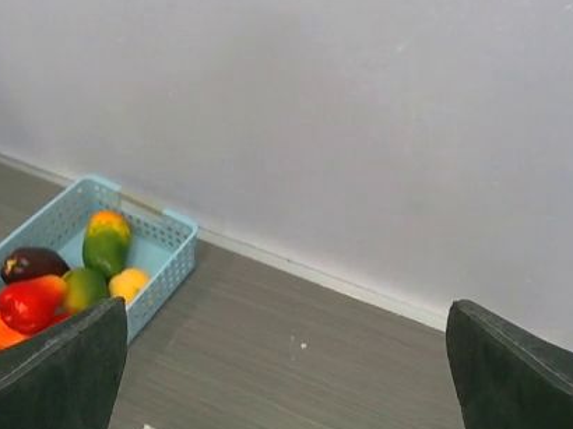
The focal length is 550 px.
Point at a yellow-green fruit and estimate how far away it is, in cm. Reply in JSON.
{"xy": [106, 241], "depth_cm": 77.7}
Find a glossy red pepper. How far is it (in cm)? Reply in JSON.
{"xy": [28, 303], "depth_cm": 63.4}
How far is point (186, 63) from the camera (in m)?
0.673
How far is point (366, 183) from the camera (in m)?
0.693
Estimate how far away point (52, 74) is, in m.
0.784
